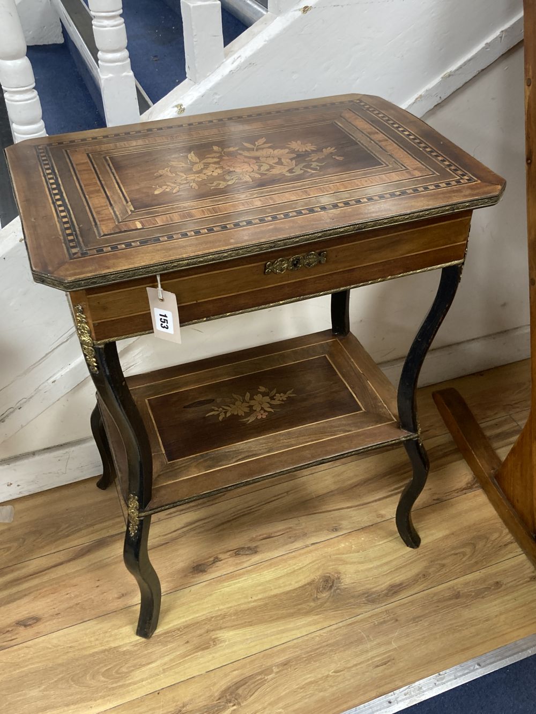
* **est. length of the lower tier shelf at [260, 415] (m):** 0.5
* **line length the ebonized cabriole leg at [136, 479] to the auction lot tag at [164, 315] (m):** 0.3
* **approx. length of the marquetry inlaid table top at [231, 187] (m):** 0.6
* **depth of the lower tier shelf at [260, 415] (m):** 1.6
